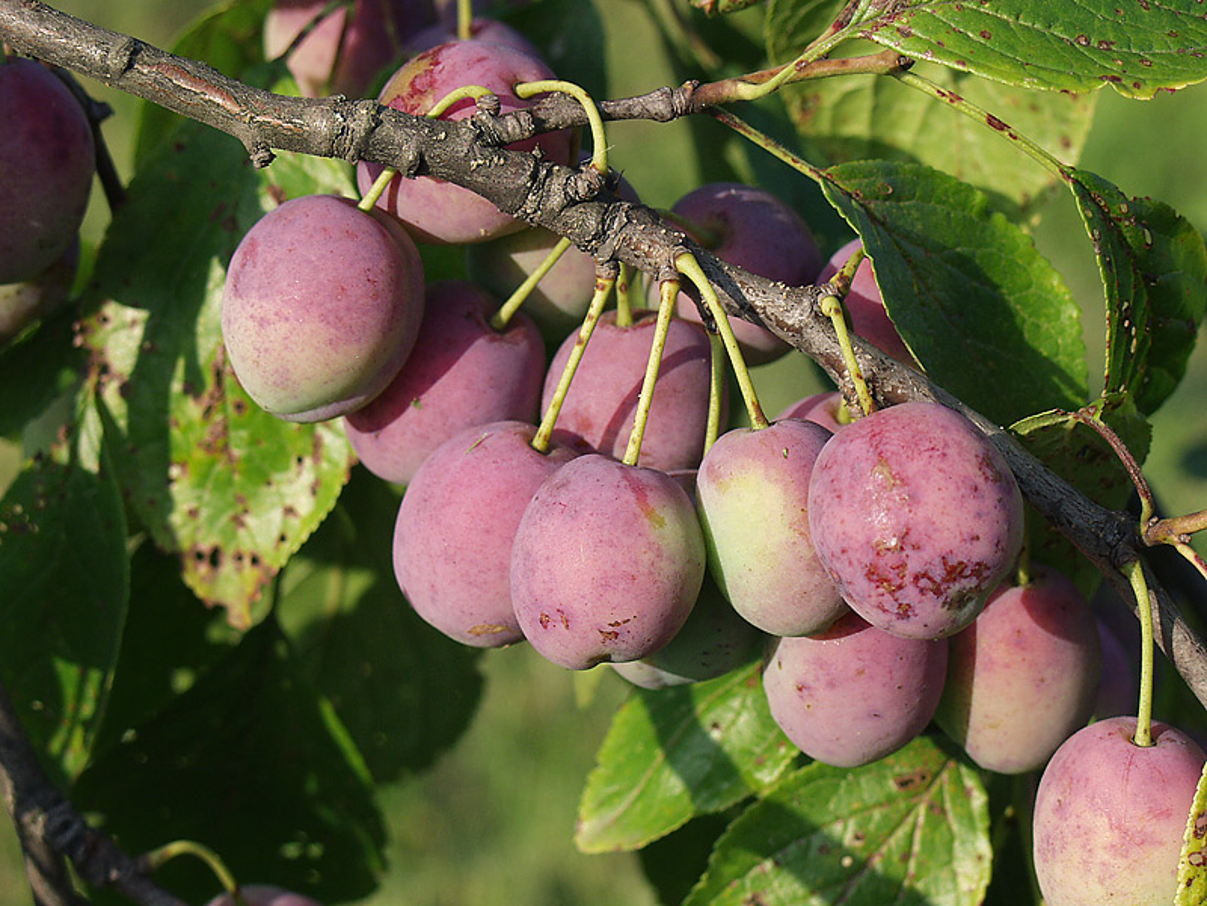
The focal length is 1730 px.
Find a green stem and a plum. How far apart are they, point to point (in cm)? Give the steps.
Green stem: pixel (1145, 653), depth ≈ 24.1 cm
Plum: pixel (915, 520), depth ≈ 22.3 cm
Gap in the image plane ≈ 4.0 cm
Depth gap = 24.1 − 22.3 = 1.8 cm
Straight-line distance = √(gap in the image plane² + depth gap²) = √(4.0² + 1.8²) = 4.4 cm
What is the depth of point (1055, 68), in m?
0.251
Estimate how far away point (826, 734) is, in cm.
26.4
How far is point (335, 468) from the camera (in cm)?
30.9
